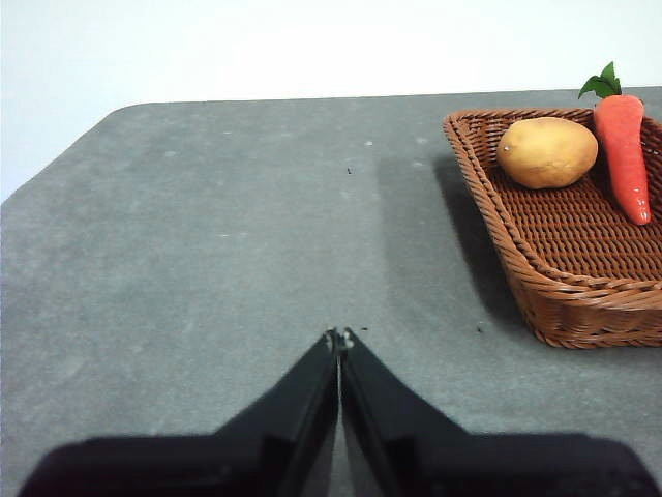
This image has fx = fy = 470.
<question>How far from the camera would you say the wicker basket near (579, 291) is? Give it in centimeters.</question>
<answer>23.7</answer>
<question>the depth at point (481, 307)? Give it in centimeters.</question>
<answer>31.2</answer>
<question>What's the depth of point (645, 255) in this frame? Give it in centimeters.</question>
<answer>34.0</answer>
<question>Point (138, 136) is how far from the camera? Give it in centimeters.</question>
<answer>60.1</answer>
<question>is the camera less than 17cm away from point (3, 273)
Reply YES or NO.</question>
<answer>NO</answer>
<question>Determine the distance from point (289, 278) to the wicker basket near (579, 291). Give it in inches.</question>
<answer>7.4</answer>
